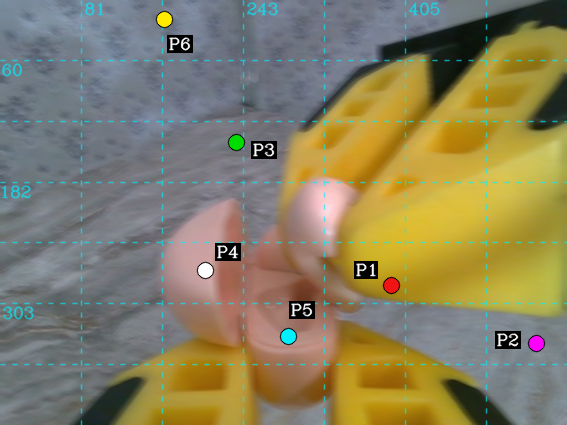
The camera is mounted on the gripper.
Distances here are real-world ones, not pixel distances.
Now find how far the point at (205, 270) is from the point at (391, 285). Around 34 mm
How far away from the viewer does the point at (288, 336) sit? Around 69 mm
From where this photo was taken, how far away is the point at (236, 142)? Around 630 mm
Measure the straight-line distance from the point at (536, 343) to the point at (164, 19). Around 702 mm
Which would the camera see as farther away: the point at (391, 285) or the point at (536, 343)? The point at (536, 343)
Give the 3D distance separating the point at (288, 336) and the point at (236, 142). Around 589 mm
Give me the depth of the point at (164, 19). Around 609 mm
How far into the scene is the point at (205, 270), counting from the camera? Around 67 mm
